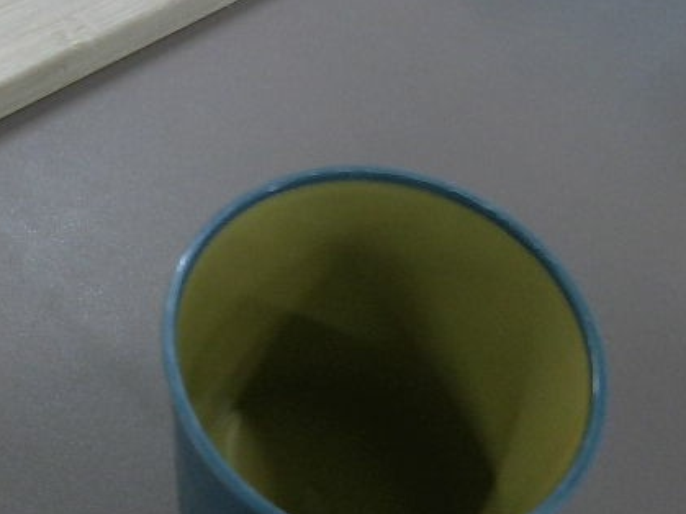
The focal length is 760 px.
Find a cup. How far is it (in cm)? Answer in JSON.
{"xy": [383, 359], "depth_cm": 20.6}
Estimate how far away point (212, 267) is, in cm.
15.8
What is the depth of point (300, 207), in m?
0.166
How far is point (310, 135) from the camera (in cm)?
31.0
